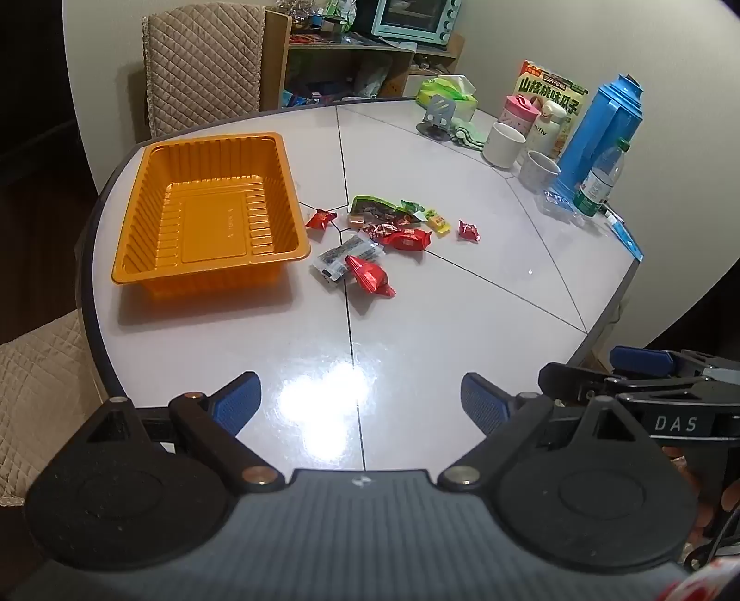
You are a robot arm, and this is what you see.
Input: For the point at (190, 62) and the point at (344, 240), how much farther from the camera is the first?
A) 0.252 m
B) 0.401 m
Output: B) 0.401 m
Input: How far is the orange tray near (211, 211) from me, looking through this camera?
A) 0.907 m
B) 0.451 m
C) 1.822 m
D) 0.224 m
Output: B) 0.451 m
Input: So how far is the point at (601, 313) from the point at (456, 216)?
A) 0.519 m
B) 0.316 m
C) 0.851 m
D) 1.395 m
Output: B) 0.316 m
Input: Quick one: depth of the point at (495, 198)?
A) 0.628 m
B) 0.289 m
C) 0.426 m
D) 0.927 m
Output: A) 0.628 m
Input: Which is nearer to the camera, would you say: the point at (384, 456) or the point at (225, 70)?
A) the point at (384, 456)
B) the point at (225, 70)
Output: A) the point at (384, 456)
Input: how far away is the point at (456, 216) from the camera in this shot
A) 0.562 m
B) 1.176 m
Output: A) 0.562 m
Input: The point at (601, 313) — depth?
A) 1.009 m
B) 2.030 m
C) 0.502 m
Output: C) 0.502 m
